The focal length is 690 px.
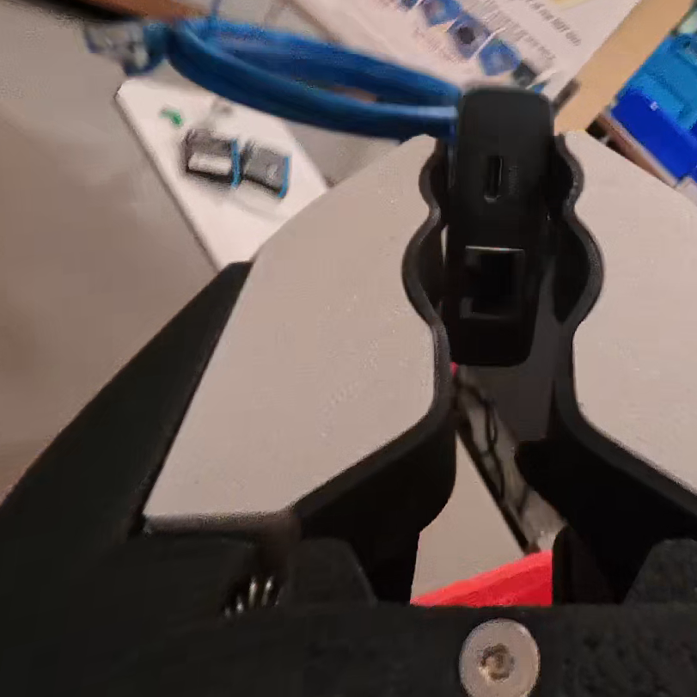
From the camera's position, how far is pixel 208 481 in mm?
76

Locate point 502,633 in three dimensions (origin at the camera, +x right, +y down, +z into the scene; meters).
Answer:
(0.012, 0.021, 0.057)

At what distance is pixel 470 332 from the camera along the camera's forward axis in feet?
0.43

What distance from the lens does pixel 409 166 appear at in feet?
0.36

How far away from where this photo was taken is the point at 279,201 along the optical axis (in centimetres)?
59.4

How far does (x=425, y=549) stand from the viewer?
1.520ft

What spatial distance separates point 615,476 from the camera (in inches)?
2.73

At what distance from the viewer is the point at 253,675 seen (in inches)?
2.32

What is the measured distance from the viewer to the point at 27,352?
0.40 m

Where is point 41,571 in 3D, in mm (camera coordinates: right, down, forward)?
(-24, 17, 73)

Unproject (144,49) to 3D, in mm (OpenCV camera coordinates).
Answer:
(-49, -74, 173)

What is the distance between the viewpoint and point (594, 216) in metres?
0.10
